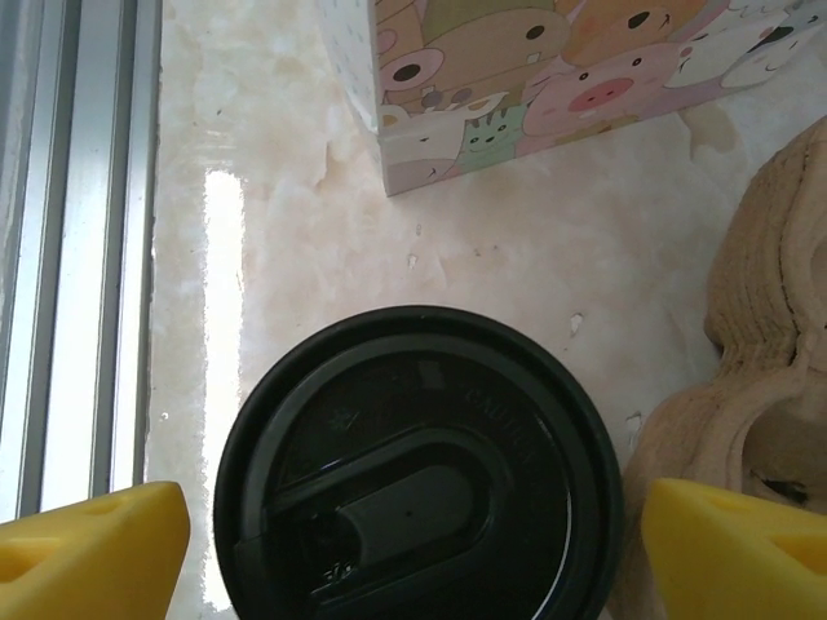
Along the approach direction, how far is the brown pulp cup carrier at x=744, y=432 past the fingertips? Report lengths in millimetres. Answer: Still 48 millimetres.
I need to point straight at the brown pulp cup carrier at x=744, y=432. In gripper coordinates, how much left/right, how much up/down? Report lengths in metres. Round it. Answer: The gripper should go 0.10 metres to the right and 0.02 metres down.
